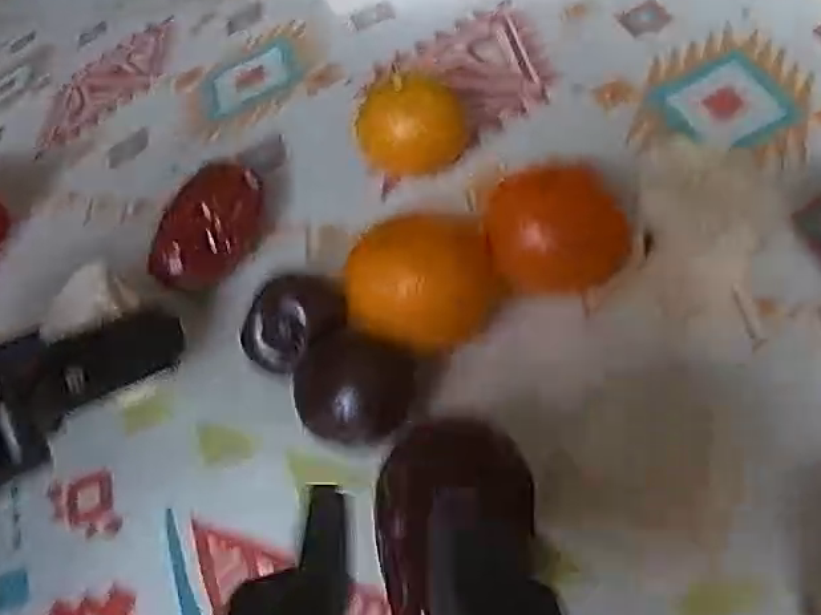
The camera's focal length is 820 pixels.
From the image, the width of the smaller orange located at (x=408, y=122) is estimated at 3 cm.
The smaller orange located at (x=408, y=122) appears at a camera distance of 23 cm.
